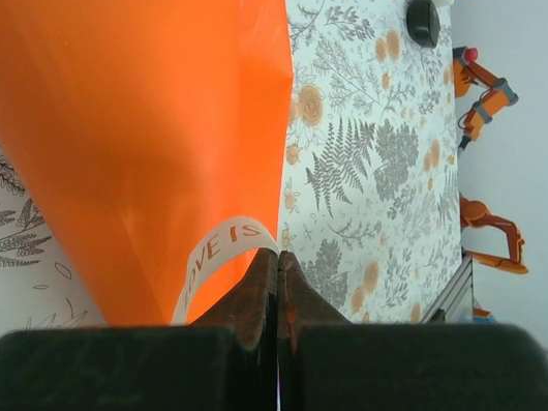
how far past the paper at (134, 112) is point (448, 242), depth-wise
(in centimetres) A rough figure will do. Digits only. 60
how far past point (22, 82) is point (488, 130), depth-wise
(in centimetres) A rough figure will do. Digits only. 65
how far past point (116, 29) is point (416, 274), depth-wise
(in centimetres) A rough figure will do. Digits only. 50
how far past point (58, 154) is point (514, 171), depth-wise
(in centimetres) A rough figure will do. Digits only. 63
